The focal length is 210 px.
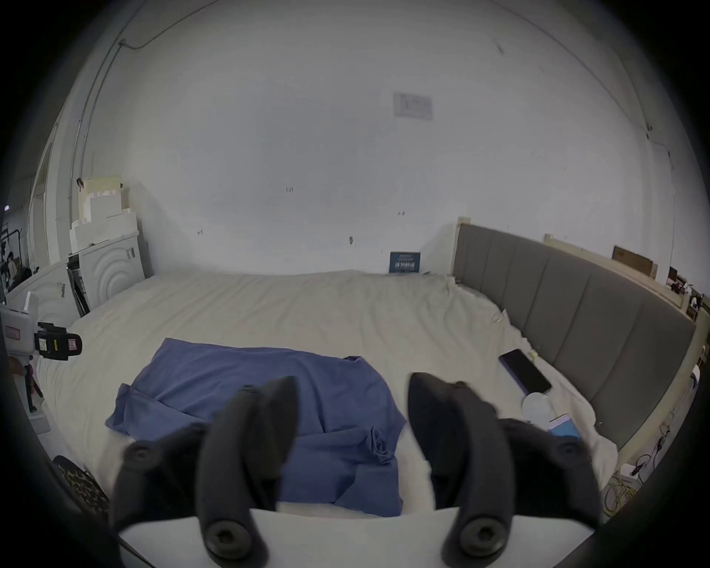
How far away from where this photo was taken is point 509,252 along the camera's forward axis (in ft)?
2.00

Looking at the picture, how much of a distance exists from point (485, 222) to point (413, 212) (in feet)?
1.57

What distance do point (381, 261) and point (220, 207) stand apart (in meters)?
1.03

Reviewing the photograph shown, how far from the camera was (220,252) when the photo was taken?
115.0 centimetres

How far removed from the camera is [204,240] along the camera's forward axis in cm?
111.9

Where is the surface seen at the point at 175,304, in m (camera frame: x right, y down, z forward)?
(-0.799, 0.086, 0.705)

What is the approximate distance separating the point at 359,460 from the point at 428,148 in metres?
1.31

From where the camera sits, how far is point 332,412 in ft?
1.14

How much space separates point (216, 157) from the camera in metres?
0.94

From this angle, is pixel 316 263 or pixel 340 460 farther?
pixel 316 263

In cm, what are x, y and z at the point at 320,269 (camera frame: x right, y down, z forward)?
(-19.9, -9.0, 119.8)

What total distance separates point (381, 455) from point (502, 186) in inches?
57.23

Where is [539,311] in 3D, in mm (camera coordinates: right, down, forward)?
(529, 76, 448)

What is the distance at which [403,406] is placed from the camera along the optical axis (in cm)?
36.6

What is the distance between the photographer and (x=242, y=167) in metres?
0.98

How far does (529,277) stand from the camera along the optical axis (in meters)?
0.50

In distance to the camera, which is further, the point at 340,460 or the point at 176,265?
the point at 176,265

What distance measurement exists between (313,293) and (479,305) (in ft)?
2.20

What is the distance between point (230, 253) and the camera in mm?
1154

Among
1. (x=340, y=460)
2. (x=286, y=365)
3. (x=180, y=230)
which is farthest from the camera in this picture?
(x=180, y=230)

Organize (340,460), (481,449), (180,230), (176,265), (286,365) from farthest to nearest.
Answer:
(176,265), (180,230), (286,365), (340,460), (481,449)

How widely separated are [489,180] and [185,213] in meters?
1.94

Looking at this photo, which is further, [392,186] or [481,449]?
[392,186]
